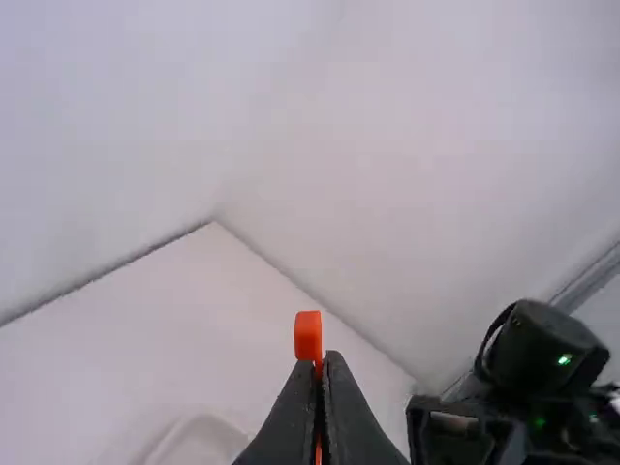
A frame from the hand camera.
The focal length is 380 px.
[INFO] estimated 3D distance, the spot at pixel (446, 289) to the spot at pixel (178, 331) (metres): 0.63
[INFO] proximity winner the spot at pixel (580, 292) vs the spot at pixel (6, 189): spot at pixel (6, 189)
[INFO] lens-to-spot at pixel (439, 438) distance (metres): 0.22
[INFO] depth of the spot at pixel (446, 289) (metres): 0.93
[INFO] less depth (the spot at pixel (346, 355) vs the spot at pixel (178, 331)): spot at pixel (178, 331)
